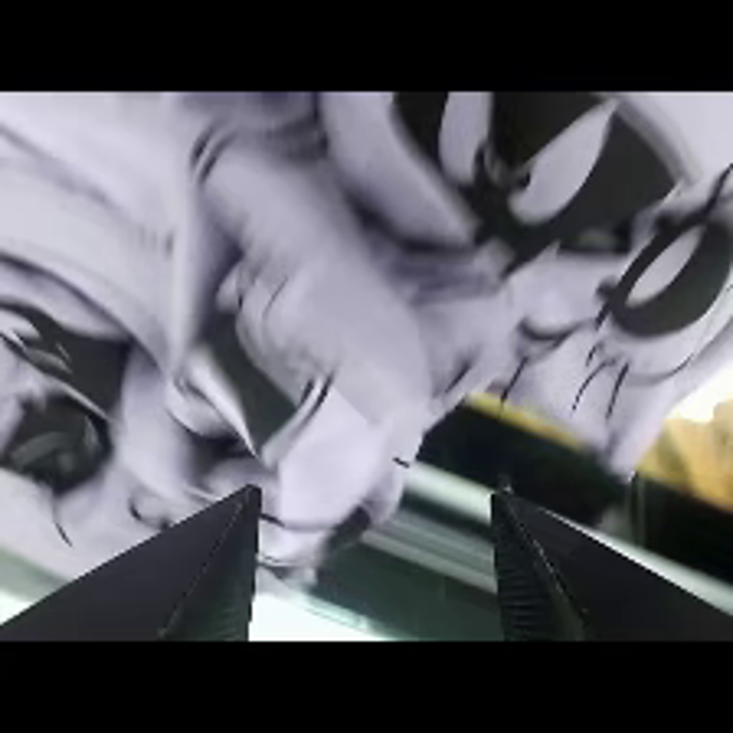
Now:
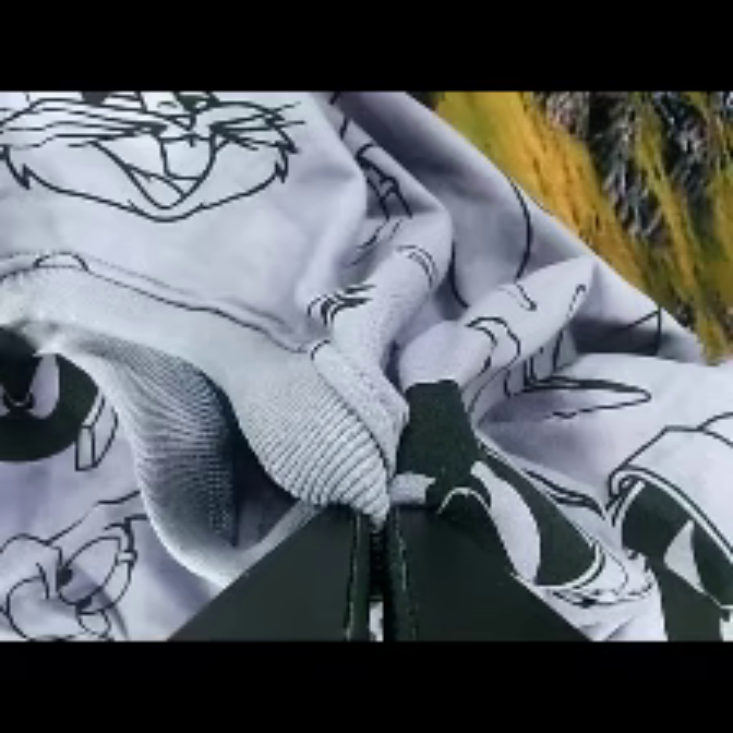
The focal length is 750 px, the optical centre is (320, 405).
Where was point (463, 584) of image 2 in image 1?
on the gripper
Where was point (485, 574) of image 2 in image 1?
on the gripper
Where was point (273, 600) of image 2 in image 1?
on the gripper
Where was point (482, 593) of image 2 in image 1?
on the gripper
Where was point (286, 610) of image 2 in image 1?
on the gripper
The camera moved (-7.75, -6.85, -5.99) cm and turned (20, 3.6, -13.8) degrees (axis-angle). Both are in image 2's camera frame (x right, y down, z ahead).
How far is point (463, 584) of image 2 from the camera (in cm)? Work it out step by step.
Match in image 1: it moves with the camera, so can't triangulate
Estimated depth ≈ 11.9 cm
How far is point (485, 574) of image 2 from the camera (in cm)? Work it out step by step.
Match in image 1: it moves with the camera, so can't triangulate
Estimated depth ≈ 12.1 cm
